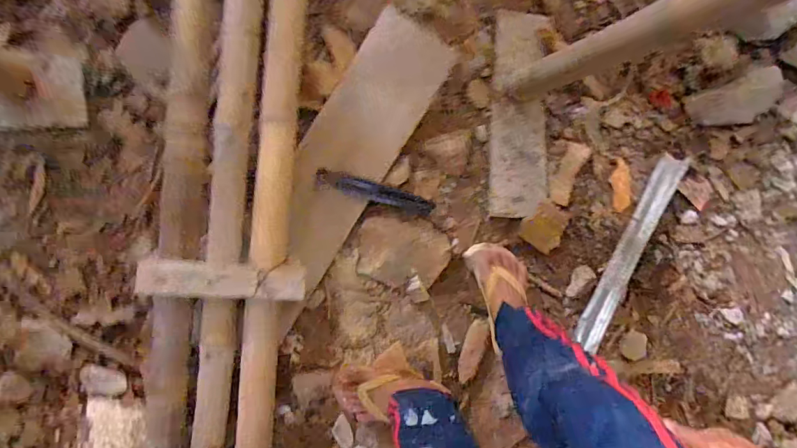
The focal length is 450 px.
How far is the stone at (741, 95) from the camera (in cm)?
117.0
